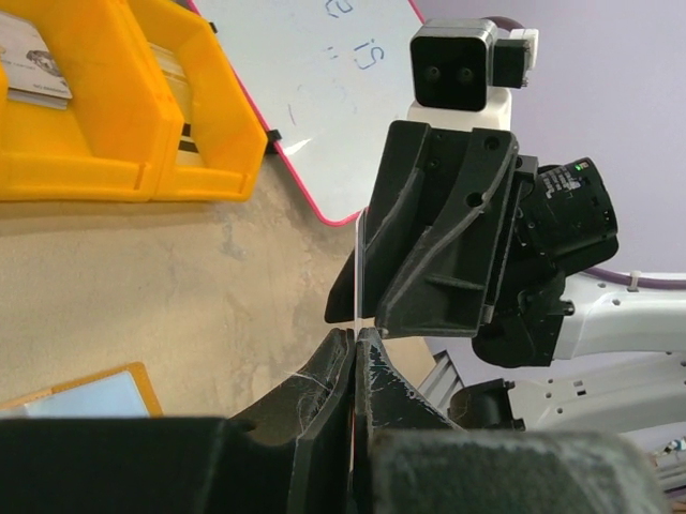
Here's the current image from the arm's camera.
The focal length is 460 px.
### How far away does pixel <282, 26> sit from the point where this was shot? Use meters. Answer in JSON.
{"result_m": 0.606}

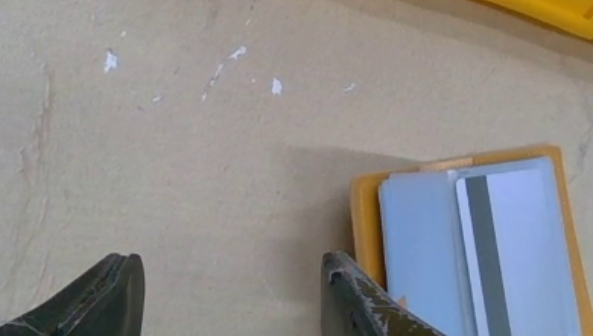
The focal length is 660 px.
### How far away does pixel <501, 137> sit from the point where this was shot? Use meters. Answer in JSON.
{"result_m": 0.338}

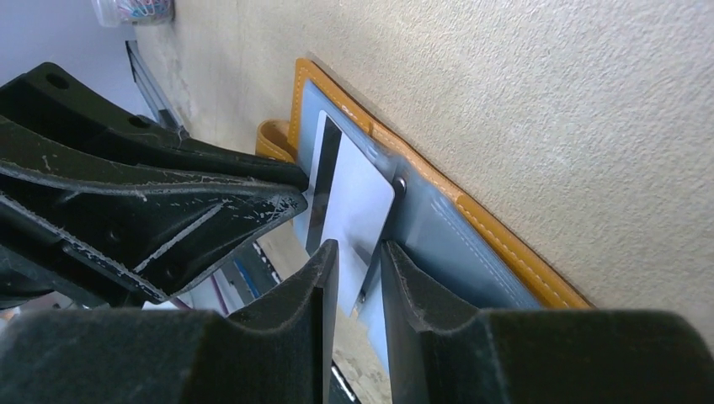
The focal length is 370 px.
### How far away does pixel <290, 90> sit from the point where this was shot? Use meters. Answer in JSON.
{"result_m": 0.188}

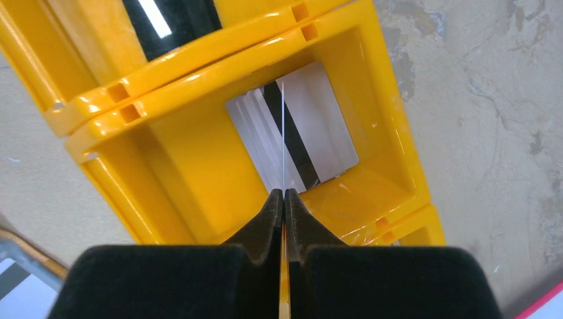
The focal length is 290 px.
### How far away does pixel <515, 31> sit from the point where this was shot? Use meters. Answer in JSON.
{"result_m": 0.242}

